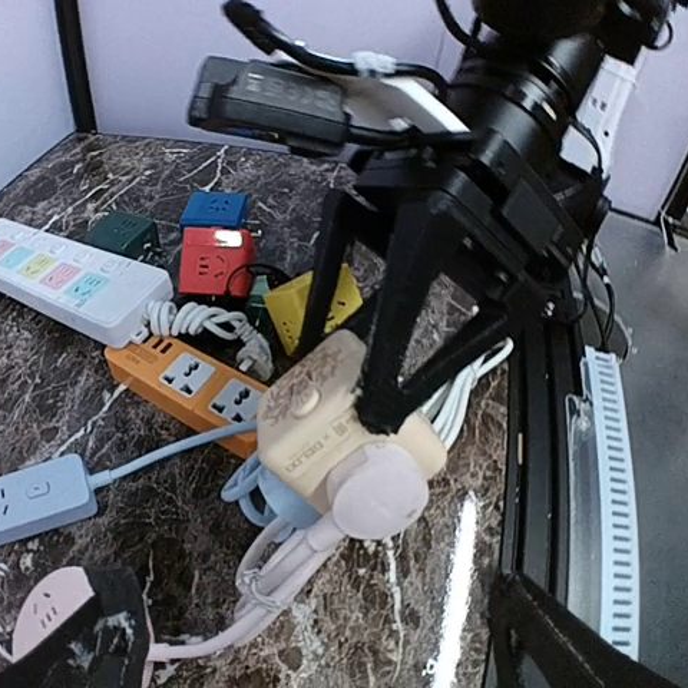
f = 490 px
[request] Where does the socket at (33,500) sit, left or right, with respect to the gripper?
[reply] left
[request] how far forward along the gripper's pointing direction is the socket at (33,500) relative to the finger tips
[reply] 6.5 in
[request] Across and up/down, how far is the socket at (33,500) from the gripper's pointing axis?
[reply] 7.9 in to the left, 5.3 in down
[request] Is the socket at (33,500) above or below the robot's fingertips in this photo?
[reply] above
